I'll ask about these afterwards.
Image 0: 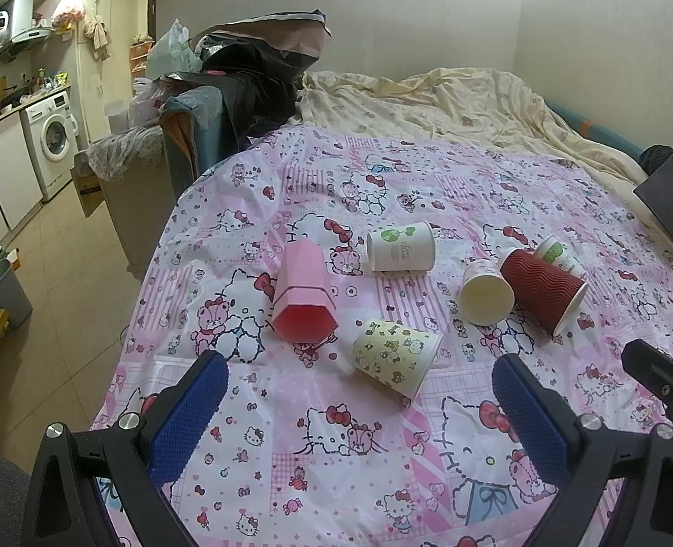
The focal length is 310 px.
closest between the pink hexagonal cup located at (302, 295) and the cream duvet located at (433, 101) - The pink hexagonal cup
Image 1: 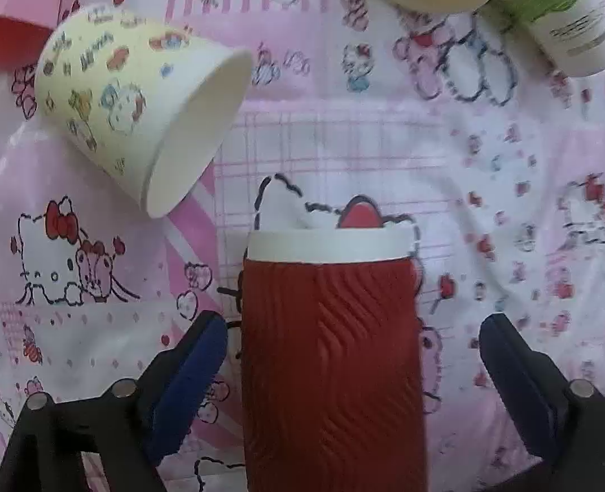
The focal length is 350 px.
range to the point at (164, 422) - 73 millimetres
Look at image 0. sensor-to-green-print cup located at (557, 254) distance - 376 millimetres
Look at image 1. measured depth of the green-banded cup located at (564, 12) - 114 millimetres
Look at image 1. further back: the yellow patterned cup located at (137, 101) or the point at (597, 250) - The point at (597, 250)
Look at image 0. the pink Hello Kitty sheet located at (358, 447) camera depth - 242 millimetres
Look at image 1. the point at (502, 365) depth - 85 millimetres
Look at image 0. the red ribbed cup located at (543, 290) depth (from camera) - 336 millimetres
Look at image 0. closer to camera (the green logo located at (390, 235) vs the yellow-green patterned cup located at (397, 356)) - The yellow-green patterned cup
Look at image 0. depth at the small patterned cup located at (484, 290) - 338 millimetres
